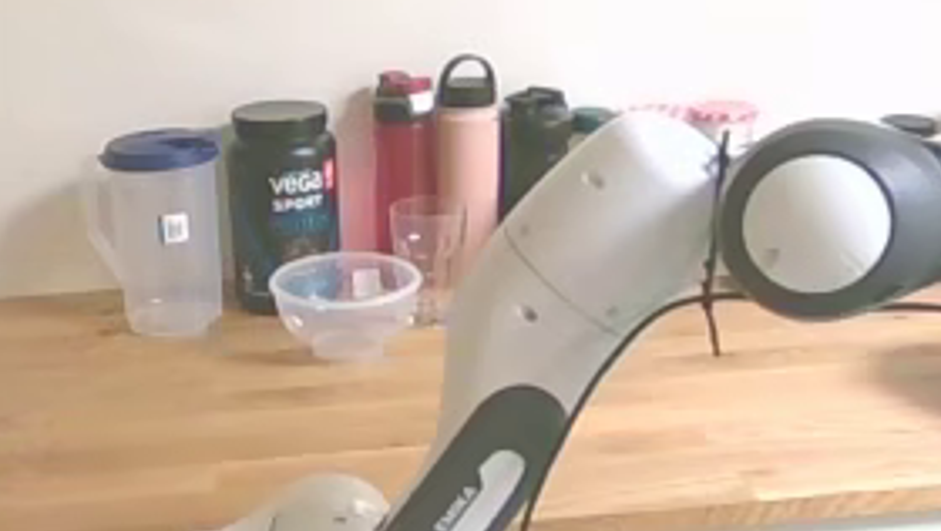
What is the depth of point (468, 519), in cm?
77.8
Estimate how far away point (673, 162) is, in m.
0.73
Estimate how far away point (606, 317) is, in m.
0.75
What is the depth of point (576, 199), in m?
0.75
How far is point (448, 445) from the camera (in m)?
0.78
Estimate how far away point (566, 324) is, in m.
0.76
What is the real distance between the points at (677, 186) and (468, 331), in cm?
14.5
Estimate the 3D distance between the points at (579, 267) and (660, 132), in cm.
8.6
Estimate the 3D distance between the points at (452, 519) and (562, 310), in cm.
13.7
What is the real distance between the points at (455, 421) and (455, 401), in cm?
1.2
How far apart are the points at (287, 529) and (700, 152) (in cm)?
35.8
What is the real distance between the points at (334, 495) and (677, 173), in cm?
31.7
